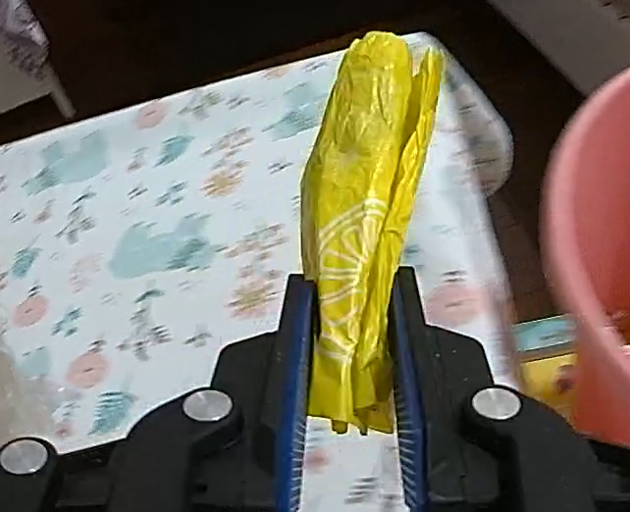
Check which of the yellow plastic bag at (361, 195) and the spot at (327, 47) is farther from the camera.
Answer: spot at (327, 47)
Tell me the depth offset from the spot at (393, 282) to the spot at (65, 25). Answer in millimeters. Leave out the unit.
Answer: 1060
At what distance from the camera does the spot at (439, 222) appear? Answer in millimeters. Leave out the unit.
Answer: 263
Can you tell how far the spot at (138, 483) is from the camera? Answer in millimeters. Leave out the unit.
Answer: 71
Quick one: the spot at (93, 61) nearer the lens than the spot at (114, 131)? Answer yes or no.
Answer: No.
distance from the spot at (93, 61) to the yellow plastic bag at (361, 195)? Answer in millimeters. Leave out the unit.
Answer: 1312
